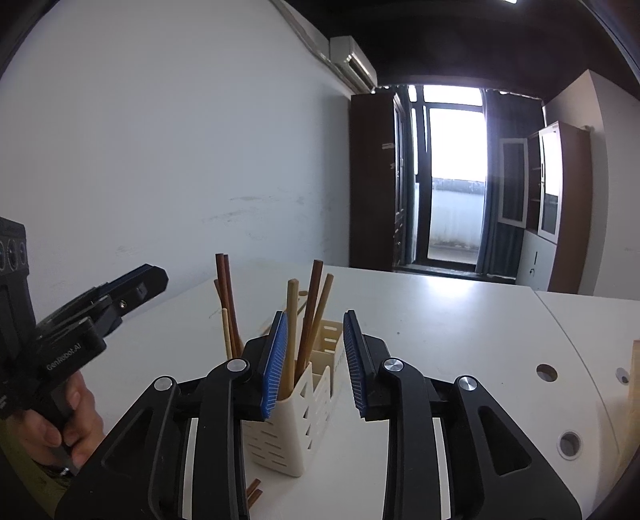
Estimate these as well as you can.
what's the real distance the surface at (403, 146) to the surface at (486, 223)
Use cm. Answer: 133.4
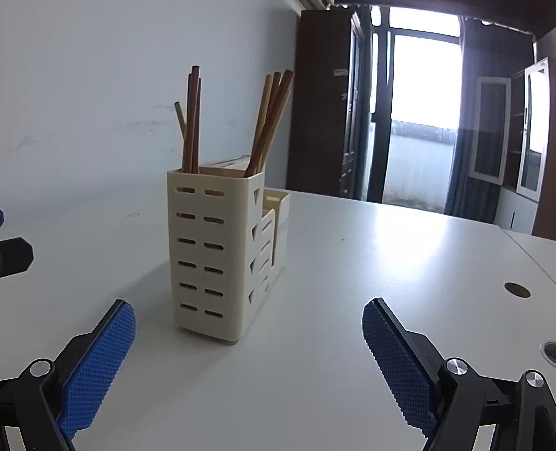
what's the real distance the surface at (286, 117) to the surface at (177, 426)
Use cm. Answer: 222.7
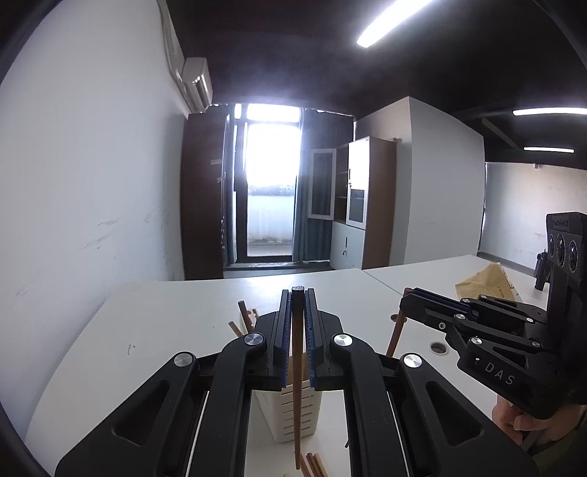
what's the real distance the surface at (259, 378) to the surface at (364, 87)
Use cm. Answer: 324.2
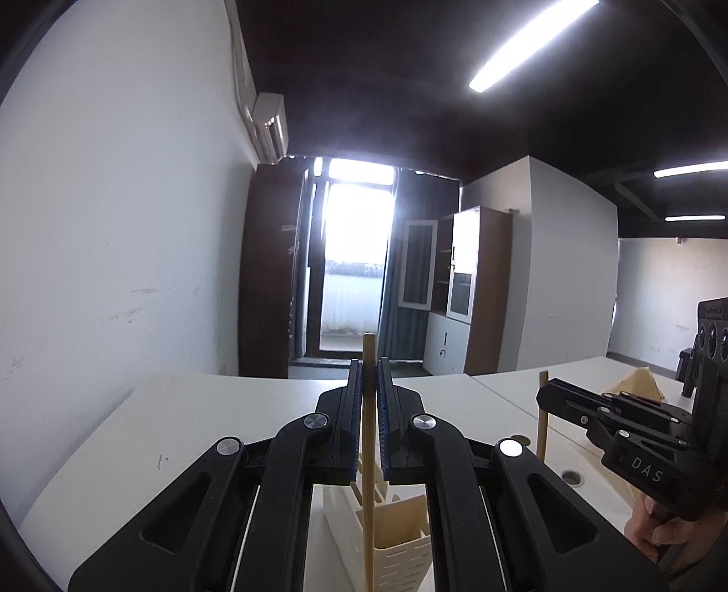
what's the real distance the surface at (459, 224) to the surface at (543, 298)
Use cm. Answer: 108.0
